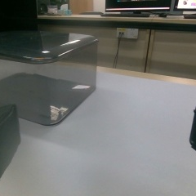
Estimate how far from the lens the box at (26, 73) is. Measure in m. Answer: Roughly 0.224 meters from the viewpoint.
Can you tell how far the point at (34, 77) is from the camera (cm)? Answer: Approximately 22.2 centimeters.
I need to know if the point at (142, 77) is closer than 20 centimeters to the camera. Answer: No.
